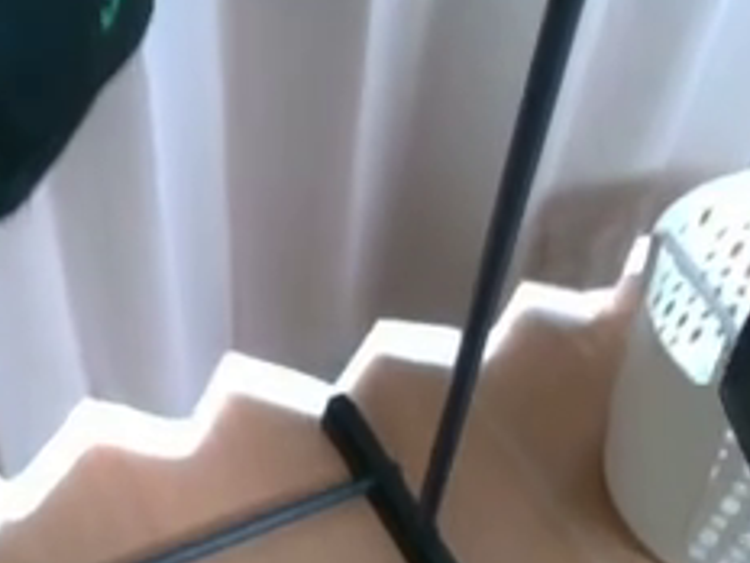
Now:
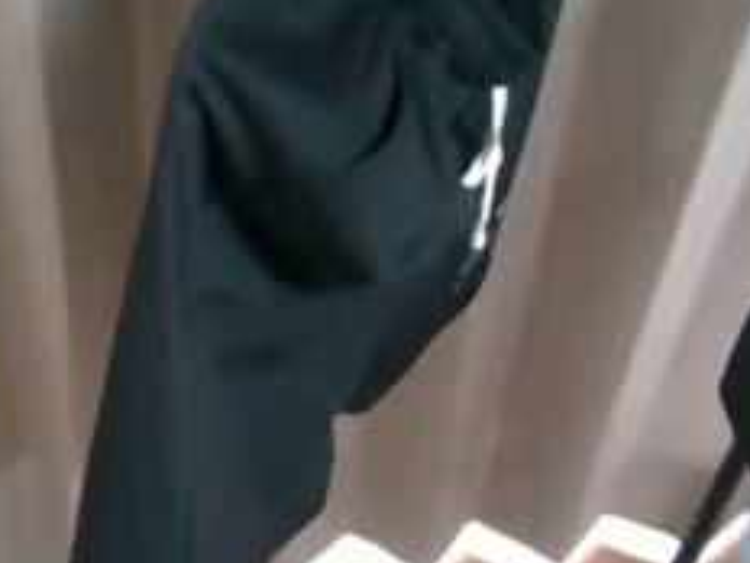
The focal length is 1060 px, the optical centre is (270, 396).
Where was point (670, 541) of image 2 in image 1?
[451, 333]
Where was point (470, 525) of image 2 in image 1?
[226, 358]
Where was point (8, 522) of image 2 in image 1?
out of view
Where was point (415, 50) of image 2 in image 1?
out of view
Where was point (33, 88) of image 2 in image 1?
out of view
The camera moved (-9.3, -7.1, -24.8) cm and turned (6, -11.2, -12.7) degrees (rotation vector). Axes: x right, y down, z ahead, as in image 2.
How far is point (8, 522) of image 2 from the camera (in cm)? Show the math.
In image 1: out of view, so can't triangulate
Estimated depth ≈ 126.4 cm
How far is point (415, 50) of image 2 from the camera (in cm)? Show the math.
In image 1: out of view, so can't triangulate
Estimated depth ≈ 53.0 cm
